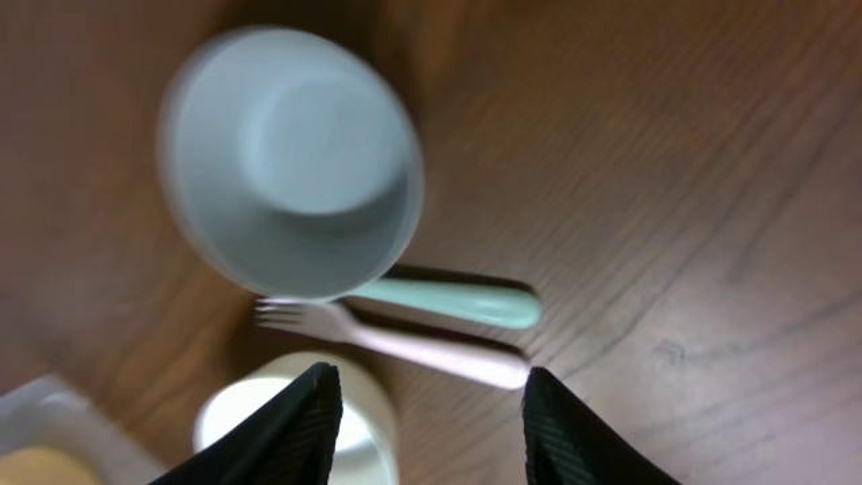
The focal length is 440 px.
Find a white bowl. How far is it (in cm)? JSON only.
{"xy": [291, 155], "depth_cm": 23.6}
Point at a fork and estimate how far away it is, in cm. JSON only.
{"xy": [489, 365], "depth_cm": 25.2}
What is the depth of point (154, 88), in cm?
24.1
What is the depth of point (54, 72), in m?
0.250
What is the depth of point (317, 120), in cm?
22.8
